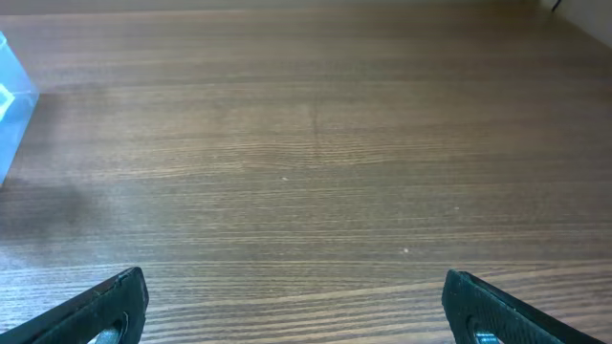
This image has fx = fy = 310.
If I wanted my jaws lined up with the container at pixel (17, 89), how far would I slide sideways, in mm?
315 millimetres left.

Distance from the jaw tips to the container along the approach axis, in mm?
Roughly 270 millimetres.

In the tool frame, what's the up-or-down component of the offset to the container from the tool axis, in mm?
13 millimetres up.

